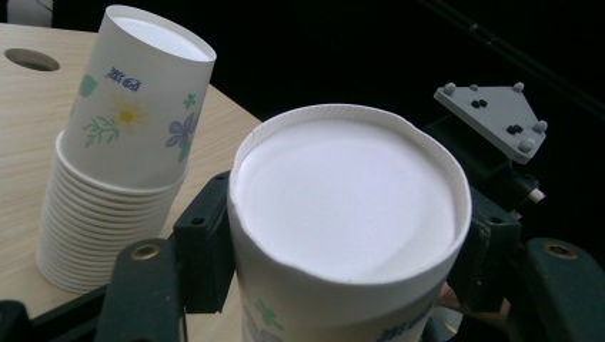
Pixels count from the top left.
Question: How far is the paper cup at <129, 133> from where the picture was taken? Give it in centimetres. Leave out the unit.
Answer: 15.3

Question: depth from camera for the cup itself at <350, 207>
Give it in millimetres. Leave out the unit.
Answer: 71

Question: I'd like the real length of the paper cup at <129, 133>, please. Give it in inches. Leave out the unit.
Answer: 3.7

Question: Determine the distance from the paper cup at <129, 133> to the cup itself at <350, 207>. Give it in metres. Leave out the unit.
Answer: 0.130

